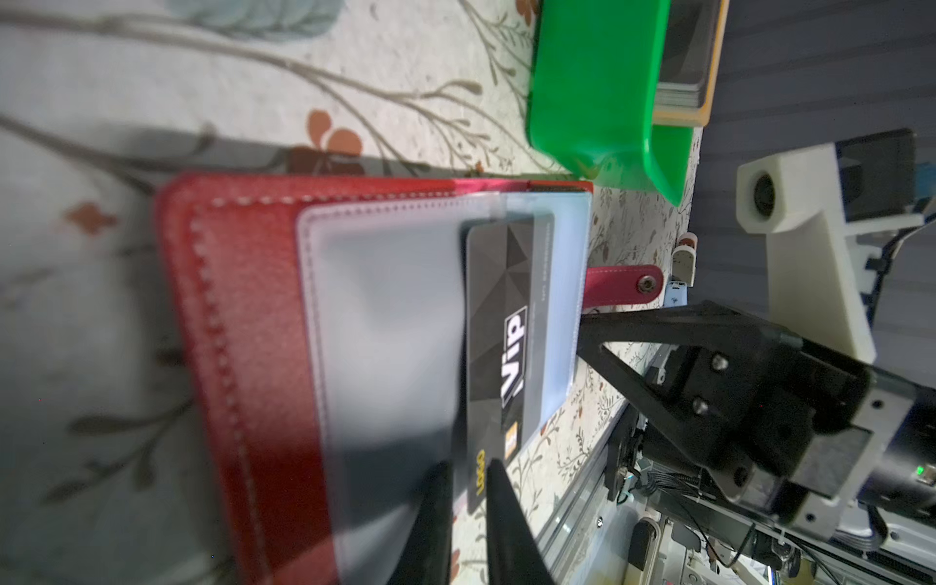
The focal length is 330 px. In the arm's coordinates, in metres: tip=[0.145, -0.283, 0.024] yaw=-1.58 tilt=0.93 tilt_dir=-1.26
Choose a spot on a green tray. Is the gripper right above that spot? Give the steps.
Green tray: at (599, 51)
Going straight down, the gripper lands at: (432, 463)
Error right in the image ≈ 0.041 m
Error up in the image ≈ 0.112 m
Image right, in the arm's axes = (cos(yaw), sin(yaw)) = (cos(-1.58), sin(-1.58)) = (-0.009, -1.000)
Image up, in the arm's axes = (-sin(yaw), cos(yaw)) = (1.000, -0.009)
Move = error right × image right + error up × image up = 0.041 × (-0.009, -1.000) + 0.112 × (1.000, -0.009) = (0.112, -0.042) m
Target = tip + move = (0.145, -0.283) + (0.112, -0.042) = (0.257, -0.325) m
Distance to move = √(0.112² + (-0.042)²) = 0.120 m
Lined up (within 0.02 m)? 0.120 ≥ 0.02, so no
